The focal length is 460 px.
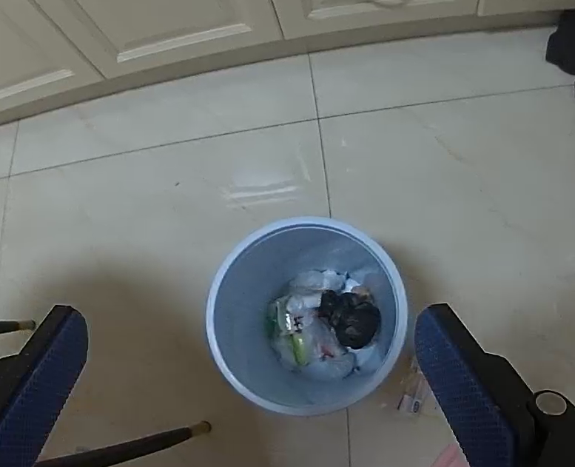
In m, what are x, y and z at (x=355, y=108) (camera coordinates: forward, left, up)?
(0.874, -0.137, 0.244)

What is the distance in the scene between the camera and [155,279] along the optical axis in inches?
33.65

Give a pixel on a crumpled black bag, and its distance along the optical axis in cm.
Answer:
[354, 324], 71.9 cm

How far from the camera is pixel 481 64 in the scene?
2.790ft

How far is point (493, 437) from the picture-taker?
0.247 ft

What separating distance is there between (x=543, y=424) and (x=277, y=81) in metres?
0.920

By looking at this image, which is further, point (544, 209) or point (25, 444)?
point (544, 209)

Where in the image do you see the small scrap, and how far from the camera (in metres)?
(410, 398), 0.698 metres

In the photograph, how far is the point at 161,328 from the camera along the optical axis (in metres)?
0.827

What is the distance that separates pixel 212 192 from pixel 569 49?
2.686 ft

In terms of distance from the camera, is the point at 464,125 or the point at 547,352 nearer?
the point at 547,352

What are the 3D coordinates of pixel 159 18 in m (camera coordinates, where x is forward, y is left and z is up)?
(0.743, 0.230, 0.388)

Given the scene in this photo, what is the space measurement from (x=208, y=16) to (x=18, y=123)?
0.628 metres

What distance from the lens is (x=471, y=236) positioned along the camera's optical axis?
77.5 cm

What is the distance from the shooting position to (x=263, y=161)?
2.877 ft

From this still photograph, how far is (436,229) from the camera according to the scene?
31.10 inches

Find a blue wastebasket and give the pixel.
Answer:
[258, 269]

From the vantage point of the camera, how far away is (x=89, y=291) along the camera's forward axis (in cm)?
87.1

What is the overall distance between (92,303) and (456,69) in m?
0.886

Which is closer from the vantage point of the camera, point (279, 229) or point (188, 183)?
point (279, 229)
